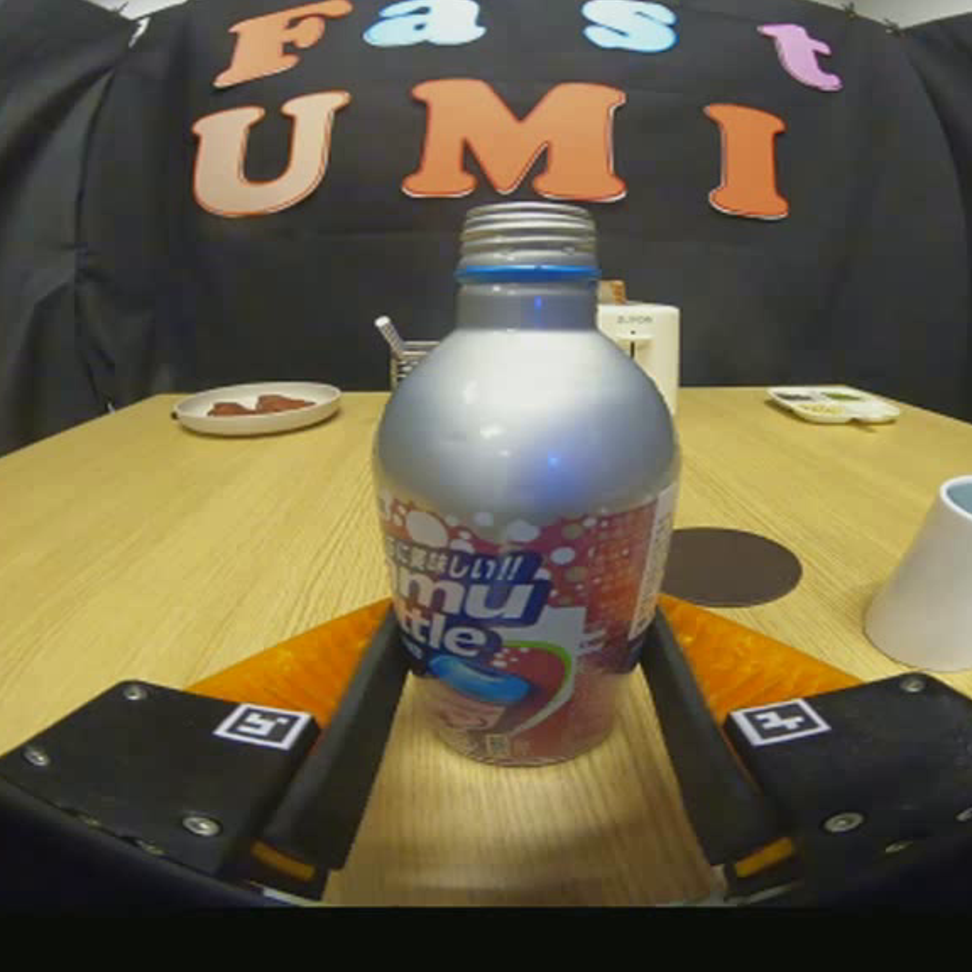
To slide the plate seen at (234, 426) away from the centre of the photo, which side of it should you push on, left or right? Right.
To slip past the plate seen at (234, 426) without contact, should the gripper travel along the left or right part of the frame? Right.
